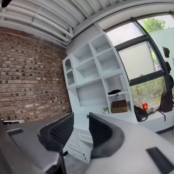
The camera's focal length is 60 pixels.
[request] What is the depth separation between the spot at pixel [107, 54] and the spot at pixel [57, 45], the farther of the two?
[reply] 45.2 cm.
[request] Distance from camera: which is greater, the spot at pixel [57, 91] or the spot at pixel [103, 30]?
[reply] The spot at pixel [103, 30].
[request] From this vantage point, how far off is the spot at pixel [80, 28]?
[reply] 113.0 cm.
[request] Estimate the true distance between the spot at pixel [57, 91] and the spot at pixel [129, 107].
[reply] 118.6 cm.
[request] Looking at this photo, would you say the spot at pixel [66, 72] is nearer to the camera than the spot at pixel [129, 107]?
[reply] No.
